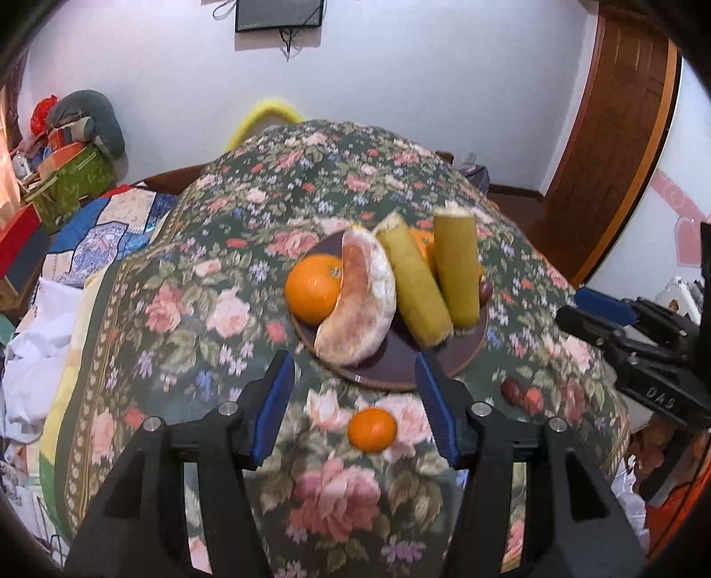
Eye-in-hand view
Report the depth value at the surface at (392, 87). Depth: 1154 mm.
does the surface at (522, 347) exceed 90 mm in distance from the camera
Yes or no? yes
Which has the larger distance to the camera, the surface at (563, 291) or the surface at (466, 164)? The surface at (466, 164) is the more distant one.
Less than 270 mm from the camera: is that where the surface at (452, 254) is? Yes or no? yes
